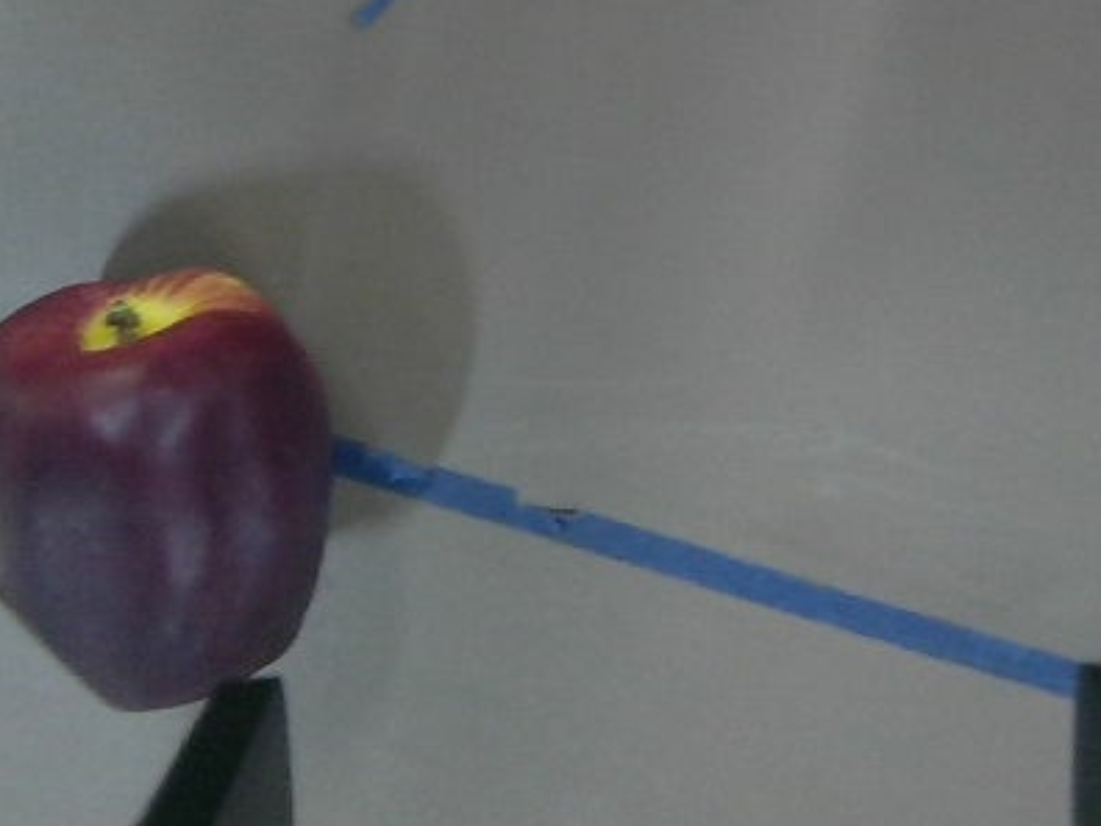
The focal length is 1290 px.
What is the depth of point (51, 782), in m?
0.331
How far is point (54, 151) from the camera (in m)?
0.285
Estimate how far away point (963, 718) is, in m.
0.305
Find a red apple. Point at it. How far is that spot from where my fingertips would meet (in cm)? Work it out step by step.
Where the fingertips would meet: pixel (673, 699), depth ≈ 16.0 cm
Red apple: pixel (137, 429), depth ≈ 23.7 cm
Forward = object depth − fingertip depth = 23.7 − 16.0 = 7.7 cm
Right of the fingertips ≈ -9.3 cm
Down from the fingertips ≈ -2.2 cm
Straight-line distance = √(forward² + right² + down²) = √(7.7² + (-9.3)² + (-2.2)²) = 12.3 cm
